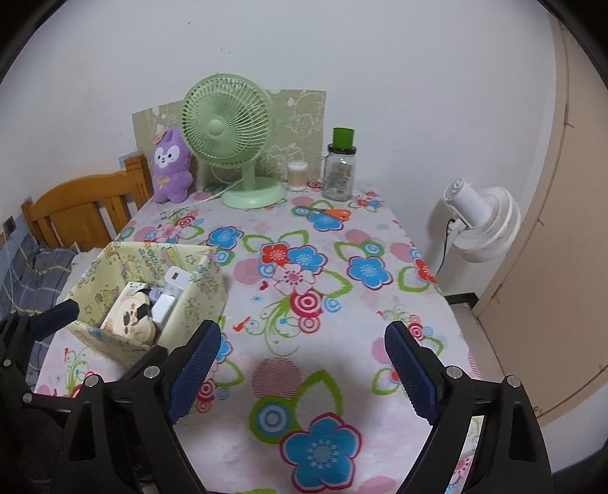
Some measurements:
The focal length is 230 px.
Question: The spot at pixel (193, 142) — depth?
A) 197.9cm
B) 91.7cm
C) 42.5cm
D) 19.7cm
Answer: C

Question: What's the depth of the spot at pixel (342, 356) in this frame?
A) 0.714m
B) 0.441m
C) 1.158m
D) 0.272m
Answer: D

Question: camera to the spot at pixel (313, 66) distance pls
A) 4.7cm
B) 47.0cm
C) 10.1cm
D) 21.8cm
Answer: B

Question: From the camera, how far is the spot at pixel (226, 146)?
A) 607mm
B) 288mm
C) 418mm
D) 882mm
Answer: C

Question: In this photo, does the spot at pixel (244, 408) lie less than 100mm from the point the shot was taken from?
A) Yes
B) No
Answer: B

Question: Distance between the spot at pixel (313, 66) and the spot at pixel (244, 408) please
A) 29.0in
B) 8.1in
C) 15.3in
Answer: A

